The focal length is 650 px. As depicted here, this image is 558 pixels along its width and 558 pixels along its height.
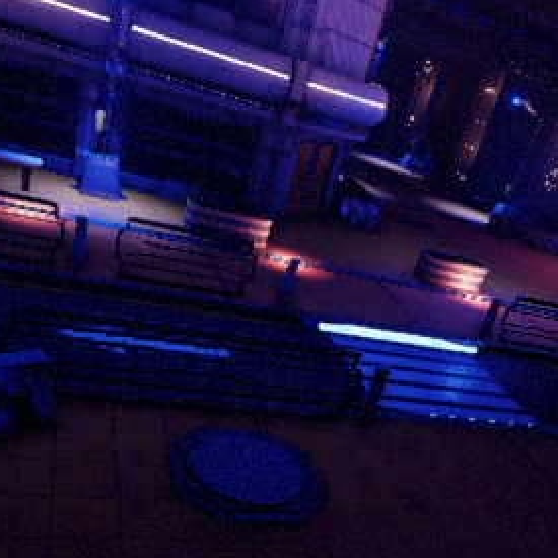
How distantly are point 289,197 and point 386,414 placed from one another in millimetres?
12885

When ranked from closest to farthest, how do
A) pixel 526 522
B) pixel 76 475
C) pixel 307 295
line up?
pixel 76 475, pixel 526 522, pixel 307 295

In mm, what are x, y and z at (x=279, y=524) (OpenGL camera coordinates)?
(4, -2971, -7431)

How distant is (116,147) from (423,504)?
15.0m

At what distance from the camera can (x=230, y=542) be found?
22.8 feet

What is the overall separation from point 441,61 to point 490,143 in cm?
935

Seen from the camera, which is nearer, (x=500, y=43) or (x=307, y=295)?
(x=307, y=295)

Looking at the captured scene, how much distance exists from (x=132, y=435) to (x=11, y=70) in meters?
14.1

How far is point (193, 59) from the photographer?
1913 centimetres

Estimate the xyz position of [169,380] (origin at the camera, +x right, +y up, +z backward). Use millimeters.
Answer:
(-1748, -1714, -10622)

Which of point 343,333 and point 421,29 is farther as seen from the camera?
point 421,29

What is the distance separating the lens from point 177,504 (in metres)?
7.38

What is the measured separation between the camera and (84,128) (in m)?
19.9

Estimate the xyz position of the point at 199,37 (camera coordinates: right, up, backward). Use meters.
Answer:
(-1.95, 6.04, -19.09)

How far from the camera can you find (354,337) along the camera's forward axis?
14.7 m

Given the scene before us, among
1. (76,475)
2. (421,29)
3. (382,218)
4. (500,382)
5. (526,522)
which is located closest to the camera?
(76,475)

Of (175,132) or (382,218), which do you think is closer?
(175,132)

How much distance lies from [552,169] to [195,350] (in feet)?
94.4

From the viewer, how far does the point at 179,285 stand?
1414cm

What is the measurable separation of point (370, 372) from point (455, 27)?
26142 millimetres

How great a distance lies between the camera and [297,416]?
9997 mm

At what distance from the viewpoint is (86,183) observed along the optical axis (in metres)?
18.9

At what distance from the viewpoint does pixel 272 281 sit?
1635 cm
